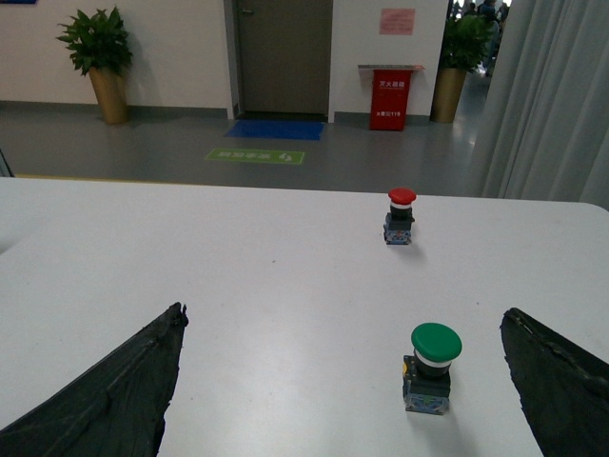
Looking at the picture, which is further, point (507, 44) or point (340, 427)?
point (507, 44)

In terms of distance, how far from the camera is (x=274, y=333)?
0.396 m

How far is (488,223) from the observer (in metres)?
0.597

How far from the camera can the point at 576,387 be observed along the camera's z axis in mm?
75

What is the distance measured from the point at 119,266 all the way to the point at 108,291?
0.053 metres

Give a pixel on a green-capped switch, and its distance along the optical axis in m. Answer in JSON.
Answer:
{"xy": [433, 367], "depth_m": 0.282}

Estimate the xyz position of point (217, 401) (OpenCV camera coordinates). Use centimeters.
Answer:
(-7.6, 14.6, 32.6)

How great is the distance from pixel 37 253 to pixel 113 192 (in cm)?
20.0

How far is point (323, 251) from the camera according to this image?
0.529 meters

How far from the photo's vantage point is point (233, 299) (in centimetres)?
44.3

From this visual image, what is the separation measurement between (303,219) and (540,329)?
525mm

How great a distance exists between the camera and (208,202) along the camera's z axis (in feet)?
2.174

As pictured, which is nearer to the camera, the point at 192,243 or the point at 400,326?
the point at 400,326

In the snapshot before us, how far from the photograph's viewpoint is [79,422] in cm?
6.0

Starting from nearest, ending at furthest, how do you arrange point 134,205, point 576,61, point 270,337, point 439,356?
point 439,356 < point 270,337 < point 134,205 < point 576,61

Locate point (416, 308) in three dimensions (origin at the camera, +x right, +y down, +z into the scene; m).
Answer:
(0.125, 0.086, 0.428)

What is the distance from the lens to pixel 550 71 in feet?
3.722

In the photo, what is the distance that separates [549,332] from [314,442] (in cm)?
25.7
